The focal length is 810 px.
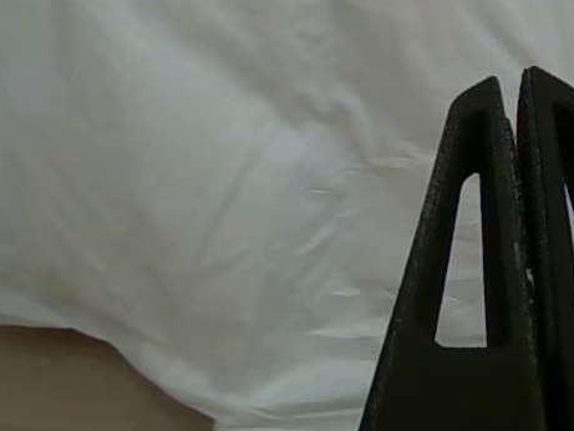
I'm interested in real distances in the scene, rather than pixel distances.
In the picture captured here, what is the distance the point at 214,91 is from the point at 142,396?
1.441 ft

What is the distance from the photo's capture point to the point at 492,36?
428 millimetres

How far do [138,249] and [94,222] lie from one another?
43 mm

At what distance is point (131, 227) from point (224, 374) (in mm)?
120

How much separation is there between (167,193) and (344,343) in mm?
152

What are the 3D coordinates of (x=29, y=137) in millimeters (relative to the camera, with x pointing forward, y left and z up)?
(596, 174, 55)

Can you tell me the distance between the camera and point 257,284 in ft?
1.780

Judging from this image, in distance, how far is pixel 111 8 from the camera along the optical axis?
0.512m

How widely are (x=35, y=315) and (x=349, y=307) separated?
35.0 centimetres

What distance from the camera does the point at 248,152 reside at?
0.515m

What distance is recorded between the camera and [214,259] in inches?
21.33

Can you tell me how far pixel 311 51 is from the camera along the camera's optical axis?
1.581ft

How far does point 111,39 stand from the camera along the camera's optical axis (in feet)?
1.695

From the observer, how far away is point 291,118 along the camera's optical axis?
1.663 feet

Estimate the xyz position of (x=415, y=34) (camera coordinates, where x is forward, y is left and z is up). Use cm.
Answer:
(44.2, -7.2, 10.1)

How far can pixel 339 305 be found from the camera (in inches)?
21.46

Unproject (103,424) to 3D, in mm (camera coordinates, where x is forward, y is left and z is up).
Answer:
(850, 171, -200)

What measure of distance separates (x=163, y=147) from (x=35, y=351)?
466 millimetres
